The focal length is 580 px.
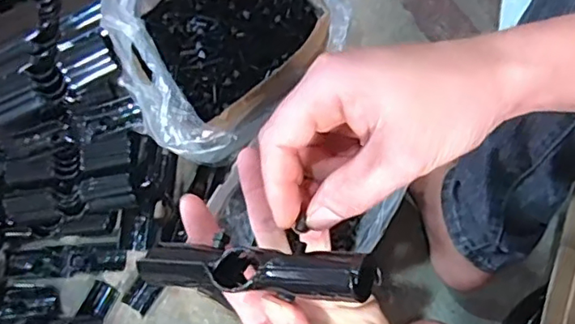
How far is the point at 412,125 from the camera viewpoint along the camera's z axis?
257 millimetres

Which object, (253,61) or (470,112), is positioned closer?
(470,112)

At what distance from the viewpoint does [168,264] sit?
12.33 inches

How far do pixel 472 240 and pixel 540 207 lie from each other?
69 millimetres

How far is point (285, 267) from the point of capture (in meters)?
0.279

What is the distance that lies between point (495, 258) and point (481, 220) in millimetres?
51

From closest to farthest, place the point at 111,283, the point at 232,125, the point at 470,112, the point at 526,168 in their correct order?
the point at 470,112 → the point at 526,168 → the point at 232,125 → the point at 111,283

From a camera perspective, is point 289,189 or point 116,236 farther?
point 116,236

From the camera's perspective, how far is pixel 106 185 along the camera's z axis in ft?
1.948

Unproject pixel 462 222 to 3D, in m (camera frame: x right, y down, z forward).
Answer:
(0.163, 0.056, 0.538)

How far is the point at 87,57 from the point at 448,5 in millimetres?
413

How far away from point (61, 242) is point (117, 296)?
0.278ft

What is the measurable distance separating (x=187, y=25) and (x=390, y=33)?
23.7cm

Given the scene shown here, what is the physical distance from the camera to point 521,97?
0.268 metres

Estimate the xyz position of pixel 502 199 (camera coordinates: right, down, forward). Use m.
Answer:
(0.183, 0.032, 0.491)

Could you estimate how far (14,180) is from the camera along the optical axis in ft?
1.968

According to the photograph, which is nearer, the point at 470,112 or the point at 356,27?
the point at 470,112

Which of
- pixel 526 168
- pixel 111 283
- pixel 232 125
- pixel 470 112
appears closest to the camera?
pixel 470 112

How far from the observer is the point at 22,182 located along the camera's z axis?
0.602m

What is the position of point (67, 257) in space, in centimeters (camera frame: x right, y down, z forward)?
(-24.0, 10.5, 63.0)

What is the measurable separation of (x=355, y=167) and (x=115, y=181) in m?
0.390

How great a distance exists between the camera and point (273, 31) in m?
0.618

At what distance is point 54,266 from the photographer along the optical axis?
0.627 metres
